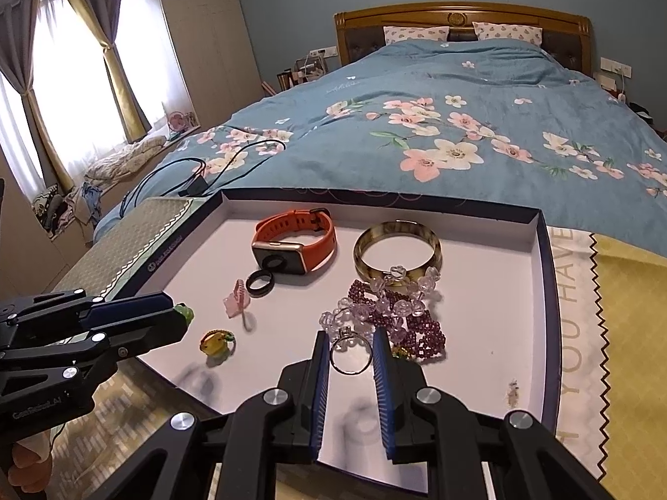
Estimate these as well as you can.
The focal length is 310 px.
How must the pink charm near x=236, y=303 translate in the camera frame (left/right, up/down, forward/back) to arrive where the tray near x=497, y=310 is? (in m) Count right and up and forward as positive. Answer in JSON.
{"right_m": 0.168, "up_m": -0.001, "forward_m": -0.034}
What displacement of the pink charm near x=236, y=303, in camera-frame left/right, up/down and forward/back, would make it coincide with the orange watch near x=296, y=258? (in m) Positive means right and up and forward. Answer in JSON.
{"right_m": 0.043, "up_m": 0.031, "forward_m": 0.006}
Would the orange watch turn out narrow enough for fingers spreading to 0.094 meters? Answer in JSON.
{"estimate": true}
